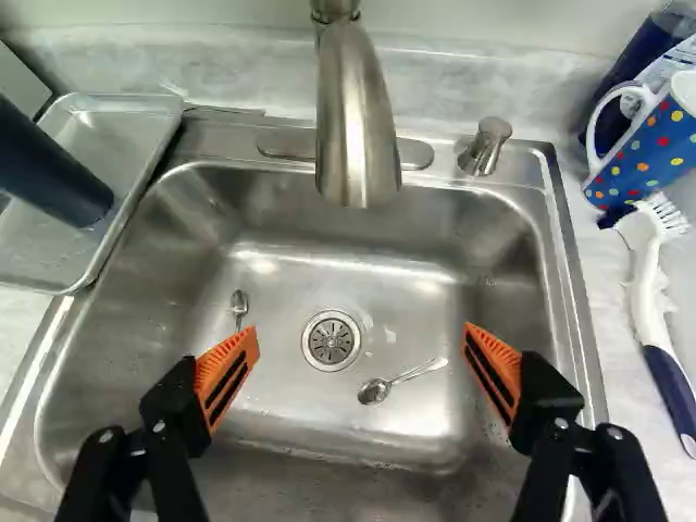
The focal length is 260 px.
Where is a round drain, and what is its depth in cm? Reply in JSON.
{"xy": [332, 332], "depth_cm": 50.3}
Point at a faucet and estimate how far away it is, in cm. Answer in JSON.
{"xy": [359, 165], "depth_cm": 14.0}
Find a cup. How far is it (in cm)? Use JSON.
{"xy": [646, 171], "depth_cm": 27.3}
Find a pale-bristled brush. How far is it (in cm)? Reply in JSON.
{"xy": [656, 222], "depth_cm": 28.5}
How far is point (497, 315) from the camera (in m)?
0.394
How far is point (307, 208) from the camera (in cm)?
44.3
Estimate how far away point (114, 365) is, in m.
0.342
